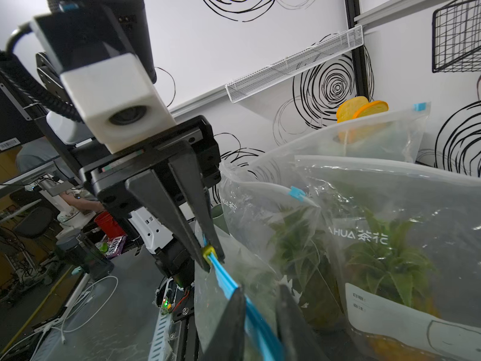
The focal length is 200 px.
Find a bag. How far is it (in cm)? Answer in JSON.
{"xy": [444, 245], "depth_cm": 17.5}
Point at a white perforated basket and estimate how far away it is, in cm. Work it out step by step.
Pixel: (247, 85)
Endpoints: (228, 94), (362, 33)
Size in the image = √((362 − 228)² + (94 − 33)²) = 147 px
True size ≈ 46.5 cm
Depth = focal length × true size / size in the image = 200 × 46.5 / 147 = 63.3 cm
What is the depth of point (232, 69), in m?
0.67
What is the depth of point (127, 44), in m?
0.09
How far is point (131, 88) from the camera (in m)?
0.09
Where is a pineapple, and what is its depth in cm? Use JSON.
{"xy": [390, 268], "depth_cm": 21.2}
